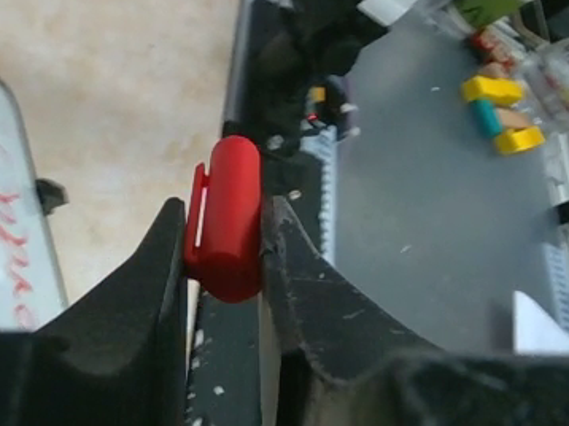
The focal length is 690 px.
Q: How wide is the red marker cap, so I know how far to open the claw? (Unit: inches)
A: About 0.5 in.
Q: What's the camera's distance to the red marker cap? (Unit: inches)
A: About 5.1 in.
